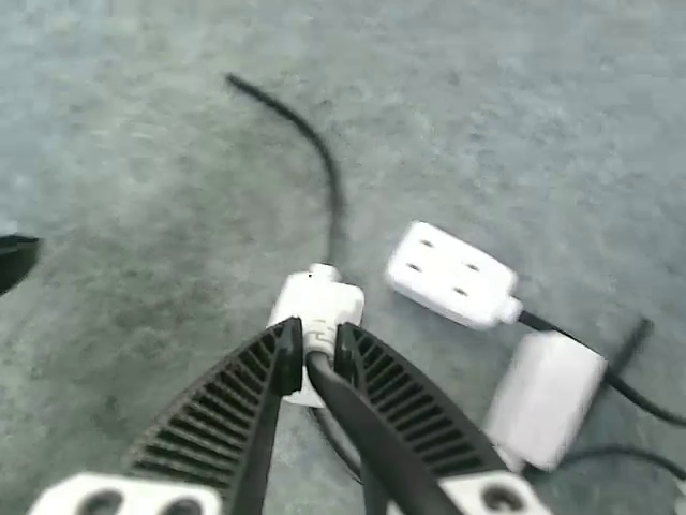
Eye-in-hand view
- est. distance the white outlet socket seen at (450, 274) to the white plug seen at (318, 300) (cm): 7.5
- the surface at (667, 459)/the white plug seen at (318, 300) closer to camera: white plug seen at (318, 300)
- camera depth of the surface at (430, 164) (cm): 23.8
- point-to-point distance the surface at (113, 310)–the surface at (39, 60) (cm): 14.2
